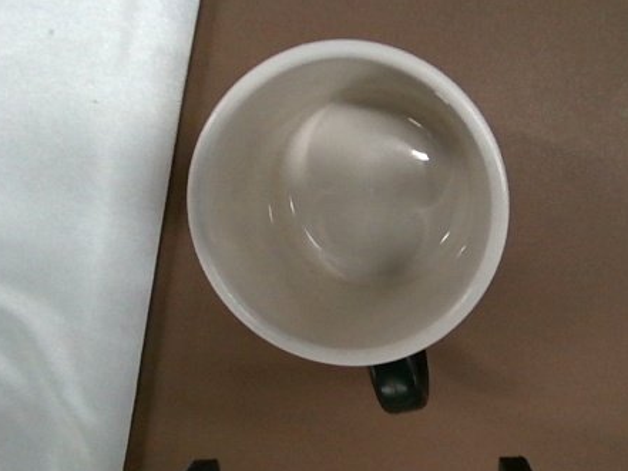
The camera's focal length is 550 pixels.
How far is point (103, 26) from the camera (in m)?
0.237
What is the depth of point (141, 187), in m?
0.250
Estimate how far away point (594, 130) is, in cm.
23.2
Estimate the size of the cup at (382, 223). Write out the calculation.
Real span ≈ 9.6 cm
Edges: (203, 127), (491, 281)
Apparent span = √((491 - 203)² + (281 - 127)²) = 327 px
